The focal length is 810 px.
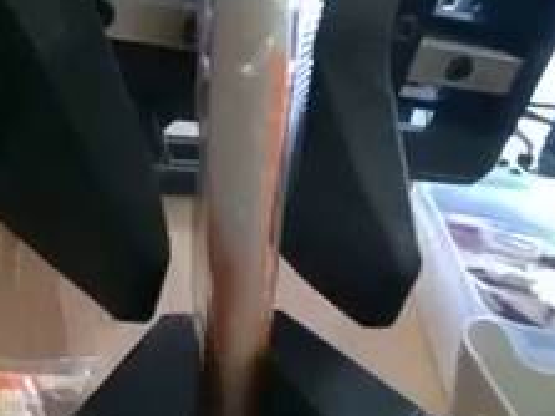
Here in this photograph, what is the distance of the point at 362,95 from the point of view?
0.402 ft

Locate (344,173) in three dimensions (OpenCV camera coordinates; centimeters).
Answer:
(0.8, -0.5, 11.0)

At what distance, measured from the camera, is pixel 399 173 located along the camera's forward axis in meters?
0.113

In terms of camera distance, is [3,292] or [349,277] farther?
[3,292]

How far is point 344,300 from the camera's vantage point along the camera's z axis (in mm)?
106

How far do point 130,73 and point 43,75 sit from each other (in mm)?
66

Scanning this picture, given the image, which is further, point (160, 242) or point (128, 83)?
point (128, 83)

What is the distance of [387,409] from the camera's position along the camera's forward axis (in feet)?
0.254

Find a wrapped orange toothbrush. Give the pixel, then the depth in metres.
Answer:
(242, 78), 0.082 metres

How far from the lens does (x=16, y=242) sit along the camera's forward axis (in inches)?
18.90

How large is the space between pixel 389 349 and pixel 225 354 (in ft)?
1.185

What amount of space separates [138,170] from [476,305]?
0.972 ft

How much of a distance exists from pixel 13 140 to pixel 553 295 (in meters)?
0.330

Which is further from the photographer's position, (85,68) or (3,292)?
(3,292)

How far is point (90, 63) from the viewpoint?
0.341 feet

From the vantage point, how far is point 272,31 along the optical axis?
80 mm

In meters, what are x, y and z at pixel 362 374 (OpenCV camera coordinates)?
(0.008, 0.017, 0.086)

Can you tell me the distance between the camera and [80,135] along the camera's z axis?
3.69 inches
